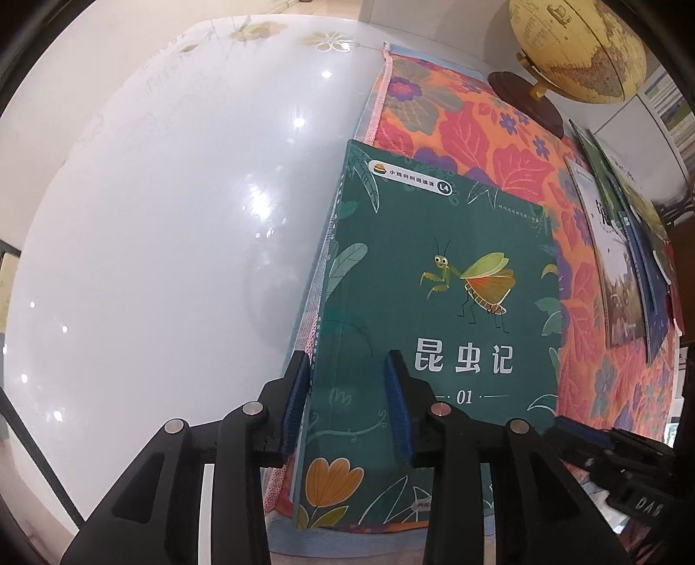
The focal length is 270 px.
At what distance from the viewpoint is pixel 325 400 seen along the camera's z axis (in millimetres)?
112

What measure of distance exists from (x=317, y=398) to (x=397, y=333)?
48 millimetres

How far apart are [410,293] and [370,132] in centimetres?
12.0

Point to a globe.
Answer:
[574,48]

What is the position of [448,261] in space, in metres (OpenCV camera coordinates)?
(0.057, -0.015, 0.138)

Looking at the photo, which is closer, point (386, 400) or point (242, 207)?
point (386, 400)

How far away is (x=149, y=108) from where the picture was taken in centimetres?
17.7

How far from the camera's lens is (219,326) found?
0.136 meters

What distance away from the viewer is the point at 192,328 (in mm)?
134

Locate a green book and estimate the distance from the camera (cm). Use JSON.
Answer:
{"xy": [439, 278], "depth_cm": 13.5}

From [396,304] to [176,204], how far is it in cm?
15.8

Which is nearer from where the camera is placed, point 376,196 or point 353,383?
point 353,383

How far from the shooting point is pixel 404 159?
15.4 centimetres

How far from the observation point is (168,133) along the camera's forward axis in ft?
0.552

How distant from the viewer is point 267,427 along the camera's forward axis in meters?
0.074

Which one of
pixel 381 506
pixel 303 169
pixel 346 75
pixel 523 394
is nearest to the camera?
pixel 381 506

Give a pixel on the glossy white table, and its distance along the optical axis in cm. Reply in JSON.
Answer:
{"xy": [152, 217], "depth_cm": 14.8}

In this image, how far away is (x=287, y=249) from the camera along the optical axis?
151 millimetres

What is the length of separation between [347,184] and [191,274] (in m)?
0.106

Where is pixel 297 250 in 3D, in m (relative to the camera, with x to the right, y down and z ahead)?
(-0.027, -0.022, 0.152)

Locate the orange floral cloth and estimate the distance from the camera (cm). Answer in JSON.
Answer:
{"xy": [474, 131], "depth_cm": 18.7}
